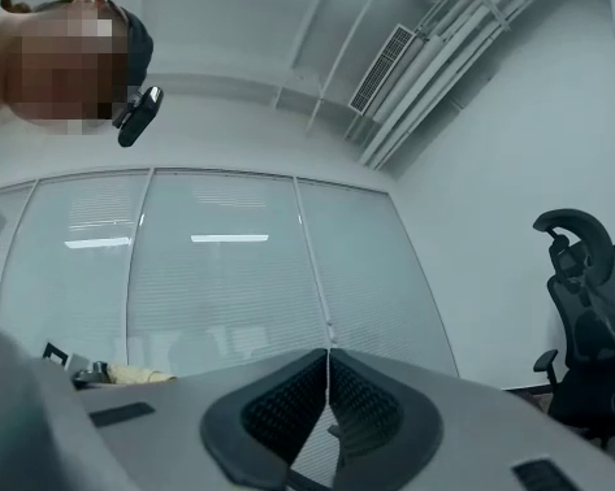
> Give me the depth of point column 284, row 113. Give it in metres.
2.22 meters
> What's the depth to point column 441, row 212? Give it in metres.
1.71 meters
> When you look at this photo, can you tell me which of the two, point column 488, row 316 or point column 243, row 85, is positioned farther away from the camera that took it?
point column 243, row 85
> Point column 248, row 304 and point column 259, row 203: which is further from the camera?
point column 259, row 203
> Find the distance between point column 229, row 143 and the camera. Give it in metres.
1.65 meters
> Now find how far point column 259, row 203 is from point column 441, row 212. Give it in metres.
1.73 meters
